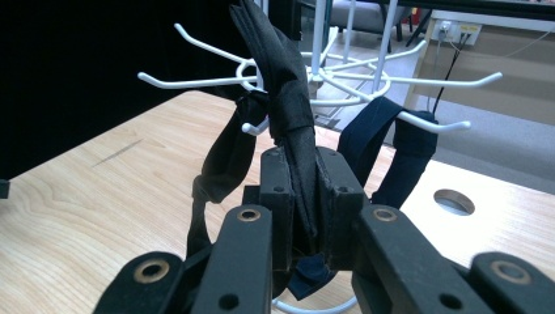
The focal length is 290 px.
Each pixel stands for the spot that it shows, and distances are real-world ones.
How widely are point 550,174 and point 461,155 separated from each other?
14.76 inches

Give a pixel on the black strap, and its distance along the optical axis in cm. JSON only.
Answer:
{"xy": [282, 85], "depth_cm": 9.3}

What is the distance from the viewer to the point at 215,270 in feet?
0.175

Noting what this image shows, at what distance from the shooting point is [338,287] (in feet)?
0.923

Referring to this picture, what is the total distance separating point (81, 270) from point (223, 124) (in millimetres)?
308

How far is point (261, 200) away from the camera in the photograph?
0.252ft

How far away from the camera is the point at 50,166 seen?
16.70 inches

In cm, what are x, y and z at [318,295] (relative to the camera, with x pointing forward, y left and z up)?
(27.5, -4.0, -13.4)

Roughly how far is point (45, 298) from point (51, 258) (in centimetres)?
4.7

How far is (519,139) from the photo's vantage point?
154.0 cm

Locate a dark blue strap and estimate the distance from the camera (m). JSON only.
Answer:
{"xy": [412, 149], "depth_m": 0.148}

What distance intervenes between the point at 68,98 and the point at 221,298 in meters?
1.200

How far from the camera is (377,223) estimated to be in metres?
0.067

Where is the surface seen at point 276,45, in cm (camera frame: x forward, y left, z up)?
(9.2, 0.0, 3.6)

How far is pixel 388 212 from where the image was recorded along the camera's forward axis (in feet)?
0.235

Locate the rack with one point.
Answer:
(340,72)

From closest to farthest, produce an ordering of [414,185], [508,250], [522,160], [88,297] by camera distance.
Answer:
[414,185]
[88,297]
[508,250]
[522,160]

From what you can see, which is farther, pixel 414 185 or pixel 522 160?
pixel 522 160

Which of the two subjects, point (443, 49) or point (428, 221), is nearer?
point (428, 221)

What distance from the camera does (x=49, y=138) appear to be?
964 mm
